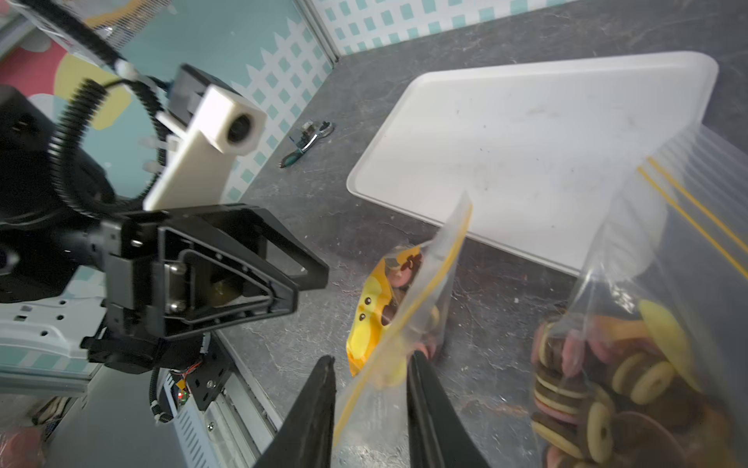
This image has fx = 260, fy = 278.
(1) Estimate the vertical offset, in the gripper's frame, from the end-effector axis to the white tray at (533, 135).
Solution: Up 0.035 metres.
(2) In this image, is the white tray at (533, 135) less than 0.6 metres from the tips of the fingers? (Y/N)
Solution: Y.
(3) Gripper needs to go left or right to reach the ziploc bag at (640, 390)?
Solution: Right.
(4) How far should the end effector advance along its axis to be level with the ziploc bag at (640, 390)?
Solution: 0.037 metres.
